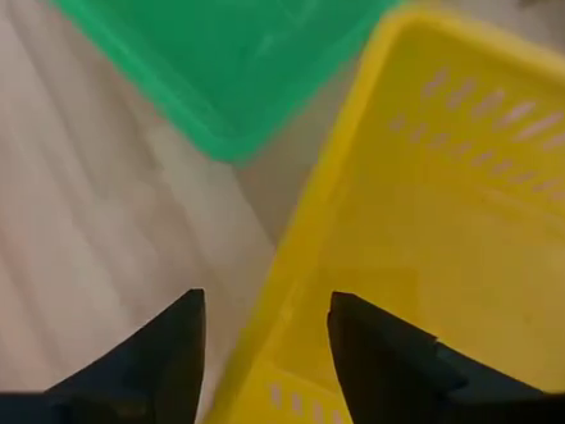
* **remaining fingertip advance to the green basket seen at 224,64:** 6.4cm.
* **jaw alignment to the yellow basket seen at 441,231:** 5.6cm right, then 0.9cm up.
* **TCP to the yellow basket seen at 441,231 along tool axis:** 3.0cm.
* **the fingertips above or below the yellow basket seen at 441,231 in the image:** Below.
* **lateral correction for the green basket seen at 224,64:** Left.
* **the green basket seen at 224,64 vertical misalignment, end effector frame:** 6.0cm up.
